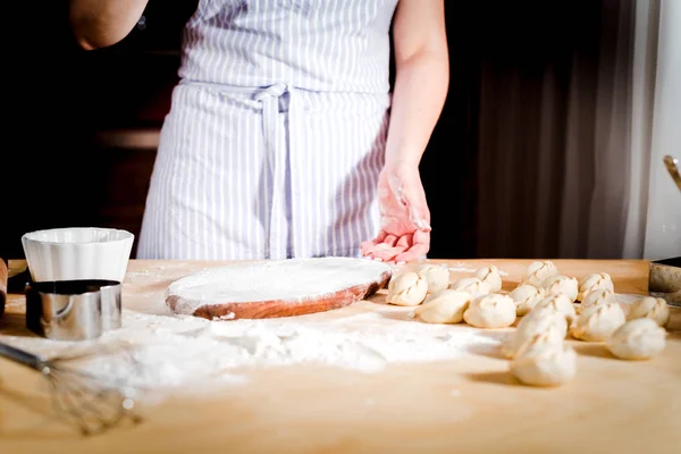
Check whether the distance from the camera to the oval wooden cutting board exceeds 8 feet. No.
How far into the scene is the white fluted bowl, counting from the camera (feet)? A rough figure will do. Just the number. 4
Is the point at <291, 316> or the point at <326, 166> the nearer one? point at <291, 316>
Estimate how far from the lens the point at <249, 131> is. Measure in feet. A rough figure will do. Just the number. 5
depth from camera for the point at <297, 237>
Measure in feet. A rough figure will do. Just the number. 5
